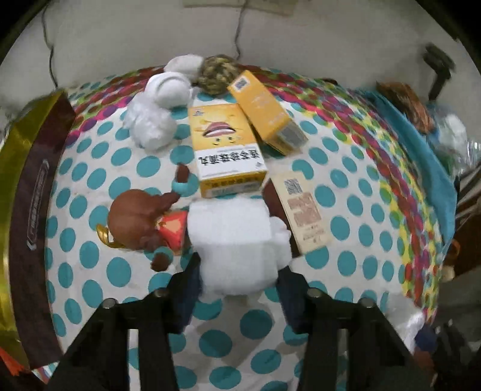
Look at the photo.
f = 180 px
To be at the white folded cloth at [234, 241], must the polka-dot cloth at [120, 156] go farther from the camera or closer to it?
closer
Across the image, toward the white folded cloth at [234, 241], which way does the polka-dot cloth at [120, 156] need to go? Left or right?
right
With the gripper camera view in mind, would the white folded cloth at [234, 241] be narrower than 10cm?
yep
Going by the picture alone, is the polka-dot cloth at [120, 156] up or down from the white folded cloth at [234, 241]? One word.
up
